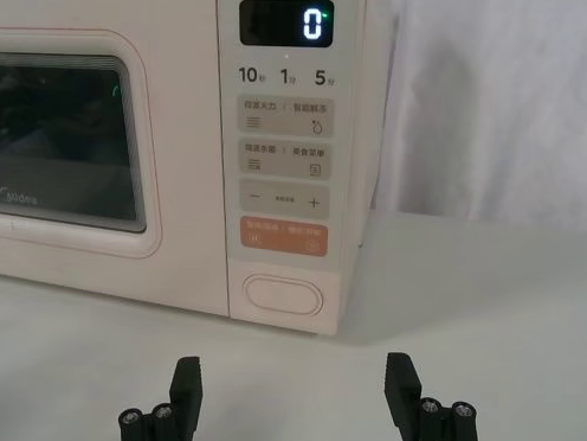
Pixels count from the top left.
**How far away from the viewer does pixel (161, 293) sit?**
0.355 m

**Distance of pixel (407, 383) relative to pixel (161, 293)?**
0.240 m

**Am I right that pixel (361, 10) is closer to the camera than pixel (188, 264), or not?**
yes

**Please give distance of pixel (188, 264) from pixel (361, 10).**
0.203 m

